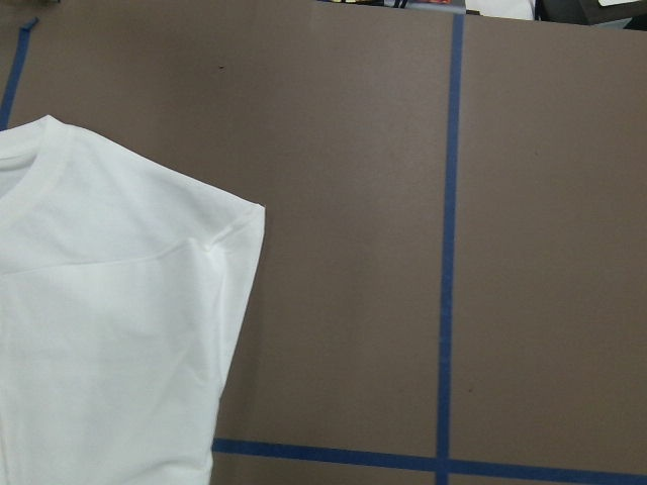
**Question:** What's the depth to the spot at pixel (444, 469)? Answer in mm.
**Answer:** Around 355 millimeters

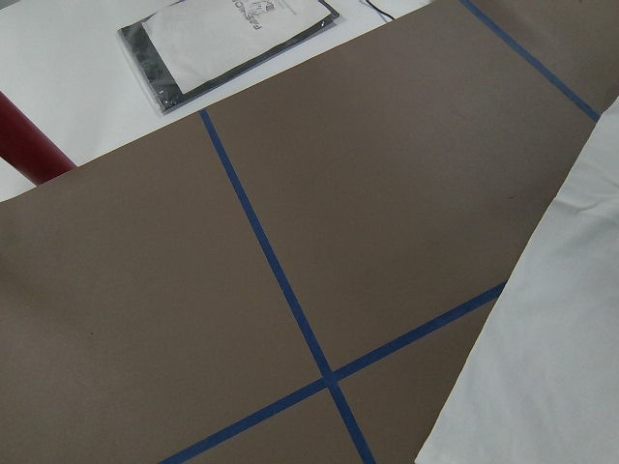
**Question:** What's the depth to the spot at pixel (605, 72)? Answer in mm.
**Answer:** Around 538 millimeters

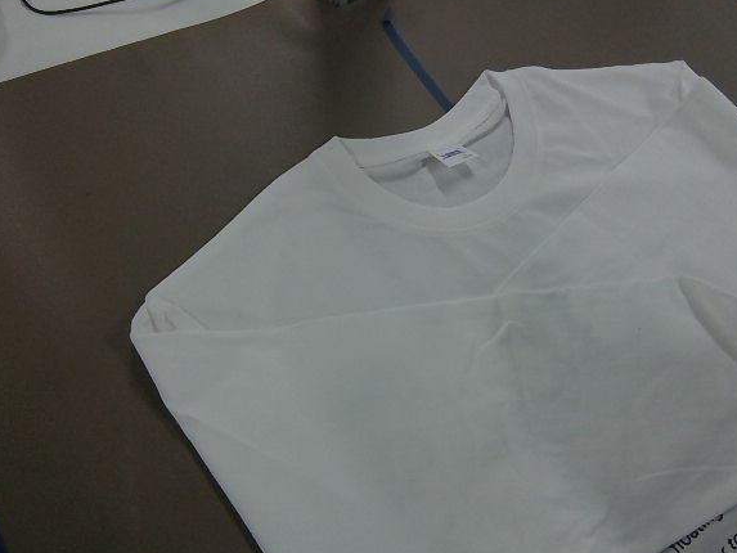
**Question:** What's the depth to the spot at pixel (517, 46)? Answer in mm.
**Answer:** Around 537 millimeters

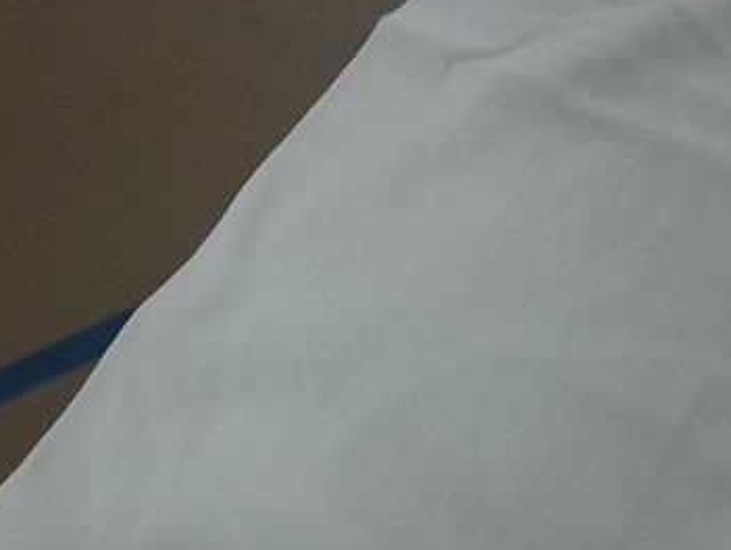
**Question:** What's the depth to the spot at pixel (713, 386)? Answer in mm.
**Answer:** Around 245 millimeters

